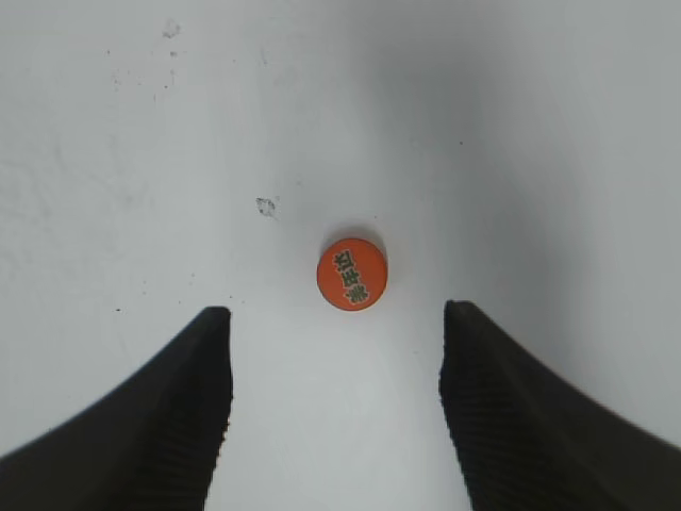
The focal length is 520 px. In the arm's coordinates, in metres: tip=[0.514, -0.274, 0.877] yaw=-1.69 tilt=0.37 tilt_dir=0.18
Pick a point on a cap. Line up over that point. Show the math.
Cap: pixel (351, 270)
Spot straight below the gripper: (358, 287)
Gap right in the picture ≈ -0.002 m
Gap up in the picture ≈ 0.007 m
Picture right, in the arm's axes = (cos(yaw), sin(yaw)) = (cos(-1.69), sin(-1.69)) = (-0.119, -0.993)
Picture up, in the arm's axes = (-sin(yaw), cos(yaw)) = (0.993, -0.119)
Move = gap right * picture right + gap up * picture up = -0.002 * (-0.119, -0.993) + 0.007 * (0.993, -0.119) = (0.007, 0.001) m
Goal = tip + move = (0.514, -0.274) + (0.007, 0.001) = (0.521, -0.273) m
Length of the move = sqrt(0.007^2 + 0.001^2) = 0.007 m
Lined up before the move (within 0.02 m)? 0.007 < 0.02, so yes
